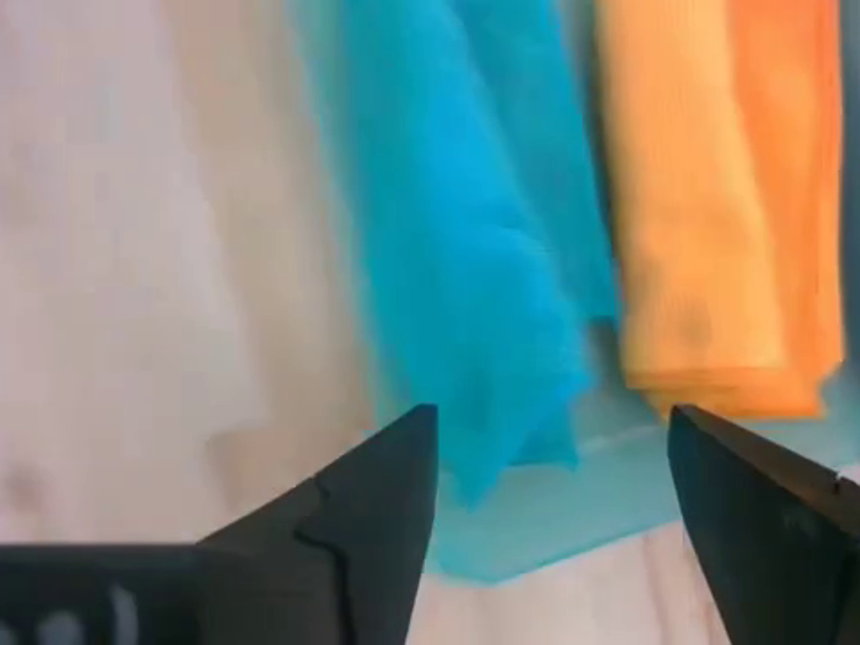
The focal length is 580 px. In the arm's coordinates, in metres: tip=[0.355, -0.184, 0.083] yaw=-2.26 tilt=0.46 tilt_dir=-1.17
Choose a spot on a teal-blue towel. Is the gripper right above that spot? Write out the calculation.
Teal-blue towel: pixel (461, 233)
Going straight down, the gripper lands at: (495, 401)
Gap right in the picture ~ -0.011 m
Gap up in the picture ~ 0.044 m
Picture right, in the arm's axes = (cos(yaw), sin(yaw)) = (cos(-2.26), sin(-2.26)) = (-0.636, -0.772)
Picture up, in the arm's axes = (-sin(yaw), cos(yaw)) = (0.772, -0.636)
Move = gap right * picture right + gap up * picture up = -0.011 * (-0.636, -0.772) + 0.044 * (0.772, -0.636) = (0.041, -0.019) m
Target = tip + move = (0.355, -0.184) + (0.041, -0.019) = (0.396, -0.203) m
Distance to move = sqrt(0.041**2 + (-0.019)**2) = 0.045 m
Lined up (within 0.02 m)? 0.045 >= 0.02, so no
